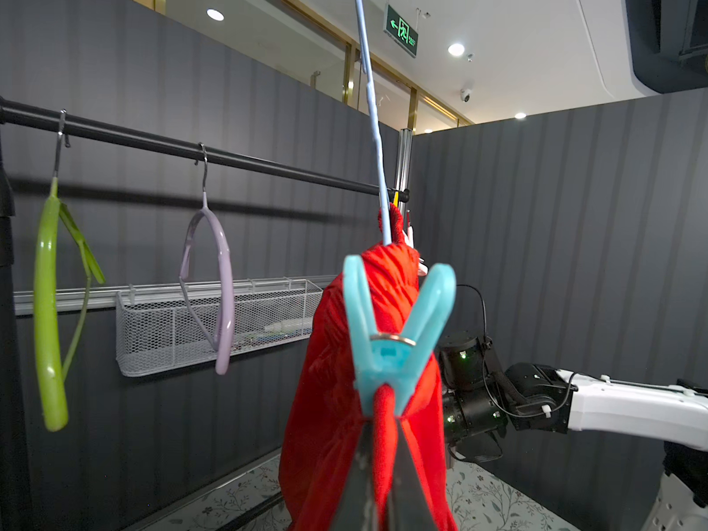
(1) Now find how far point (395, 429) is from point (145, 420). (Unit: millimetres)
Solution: 778
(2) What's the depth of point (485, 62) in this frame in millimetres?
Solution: 2533
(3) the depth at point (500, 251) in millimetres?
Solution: 815
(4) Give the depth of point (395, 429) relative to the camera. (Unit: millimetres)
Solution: 75
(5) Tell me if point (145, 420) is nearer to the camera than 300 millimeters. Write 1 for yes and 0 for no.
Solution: 0
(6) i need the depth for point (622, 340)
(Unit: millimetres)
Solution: 621
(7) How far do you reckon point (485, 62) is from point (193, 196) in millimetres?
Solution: 2862
